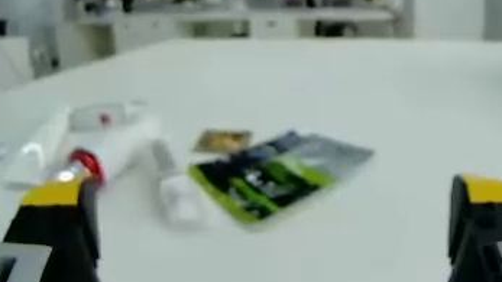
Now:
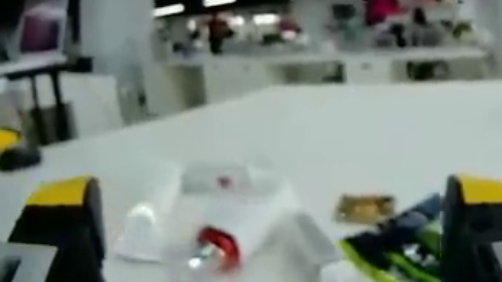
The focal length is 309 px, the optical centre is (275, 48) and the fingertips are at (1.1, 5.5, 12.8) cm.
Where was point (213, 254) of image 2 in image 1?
[81, 172]
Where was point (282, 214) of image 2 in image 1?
[142, 142]
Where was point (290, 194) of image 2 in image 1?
[152, 125]
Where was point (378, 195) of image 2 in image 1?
[237, 131]
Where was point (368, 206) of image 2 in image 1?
[225, 139]
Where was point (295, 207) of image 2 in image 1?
[154, 137]
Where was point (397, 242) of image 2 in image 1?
[240, 168]
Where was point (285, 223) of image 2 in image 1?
[144, 150]
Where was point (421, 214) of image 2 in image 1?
[273, 148]
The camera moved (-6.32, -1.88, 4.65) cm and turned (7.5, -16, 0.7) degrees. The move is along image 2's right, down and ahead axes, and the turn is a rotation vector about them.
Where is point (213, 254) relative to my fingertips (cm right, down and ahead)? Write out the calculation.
In image 1: (81, 172)
Lens distortion: too large to triangulate
Estimated depth ≈ 20.5 cm
Right of the camera ≈ -5.0 cm
Down from the camera ≈ 16.7 cm
Offset = (right, down, depth) - fingertips = (-5.0, 16.7, 20.5) - (1.1, 5.5, 12.8) = (-6.1, 11.2, 7.7) cm
Between the fingers? no
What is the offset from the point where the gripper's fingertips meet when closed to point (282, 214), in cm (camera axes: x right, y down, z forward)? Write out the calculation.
In image 1: (142, 142)
Lens distortion: too large to triangulate
Estimated depth ≈ 30.5 cm
Right of the camera ≈ 0.8 cm
Down from the camera ≈ 18.4 cm
Offset = (right, down, depth) - fingertips = (0.8, 18.4, 30.5) - (1.1, 5.5, 12.8) = (-0.3, 12.9, 17.7) cm
Between the fingers? no
